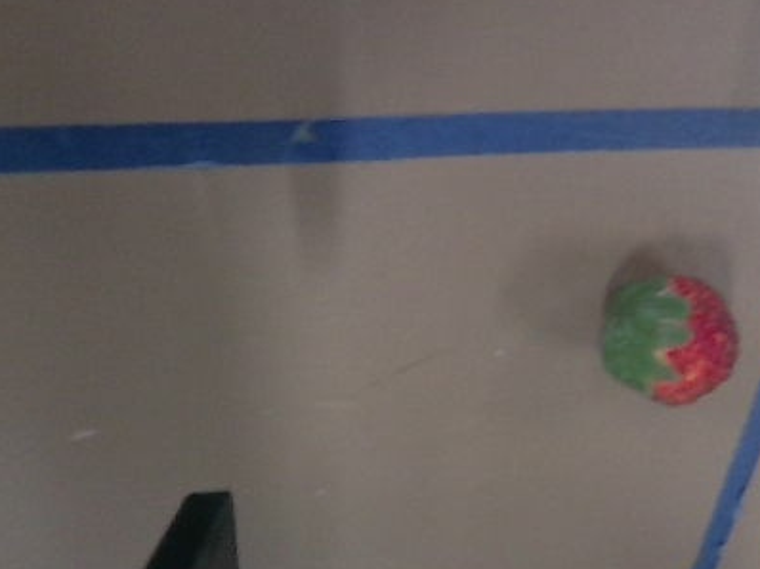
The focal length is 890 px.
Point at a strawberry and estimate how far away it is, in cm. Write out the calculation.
Pixel: (671, 344)
Edge pixels: (602, 340), (736, 340)
Size in the image = 736 - 602 = 134 px
True size ≈ 3.1 cm
Depth = focal length * true size / size in the image = 890 * 3.1 / 134 = 20.6 cm
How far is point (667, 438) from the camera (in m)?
0.260
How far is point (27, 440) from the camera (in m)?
0.208
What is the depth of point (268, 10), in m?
0.169
